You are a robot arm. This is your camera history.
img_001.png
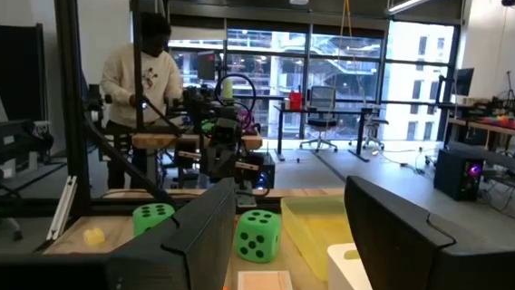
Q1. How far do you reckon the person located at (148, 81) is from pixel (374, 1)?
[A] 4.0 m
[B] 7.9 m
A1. A

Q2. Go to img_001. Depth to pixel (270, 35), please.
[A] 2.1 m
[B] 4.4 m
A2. B

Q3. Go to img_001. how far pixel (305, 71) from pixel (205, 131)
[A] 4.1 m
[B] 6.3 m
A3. A

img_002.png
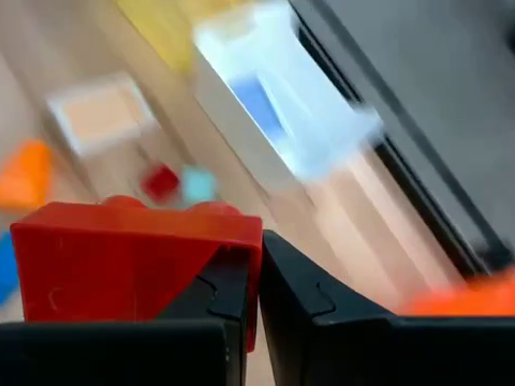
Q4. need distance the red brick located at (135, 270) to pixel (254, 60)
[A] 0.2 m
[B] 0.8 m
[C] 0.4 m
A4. C

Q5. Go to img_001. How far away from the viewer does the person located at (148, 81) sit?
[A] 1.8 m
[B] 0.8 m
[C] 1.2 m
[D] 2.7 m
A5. A

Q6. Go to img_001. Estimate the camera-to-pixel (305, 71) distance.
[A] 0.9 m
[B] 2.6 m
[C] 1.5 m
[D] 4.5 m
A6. D

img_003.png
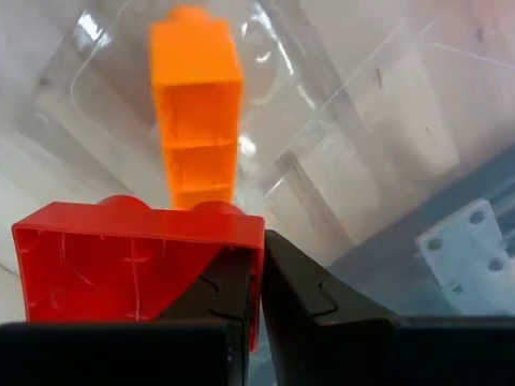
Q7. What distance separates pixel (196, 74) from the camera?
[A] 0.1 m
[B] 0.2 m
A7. A

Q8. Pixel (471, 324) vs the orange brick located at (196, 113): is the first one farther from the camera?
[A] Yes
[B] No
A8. B

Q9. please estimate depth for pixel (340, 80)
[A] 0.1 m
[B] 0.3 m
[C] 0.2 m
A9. C

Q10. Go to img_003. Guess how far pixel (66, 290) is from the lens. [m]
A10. 0.1 m

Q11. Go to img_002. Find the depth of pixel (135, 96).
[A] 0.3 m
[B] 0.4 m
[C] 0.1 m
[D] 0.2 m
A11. B

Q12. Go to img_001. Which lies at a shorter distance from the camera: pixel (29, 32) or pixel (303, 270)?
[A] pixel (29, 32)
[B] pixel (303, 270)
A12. B

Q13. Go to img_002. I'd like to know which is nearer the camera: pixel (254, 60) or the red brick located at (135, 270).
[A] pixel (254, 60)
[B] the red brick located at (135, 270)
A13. B

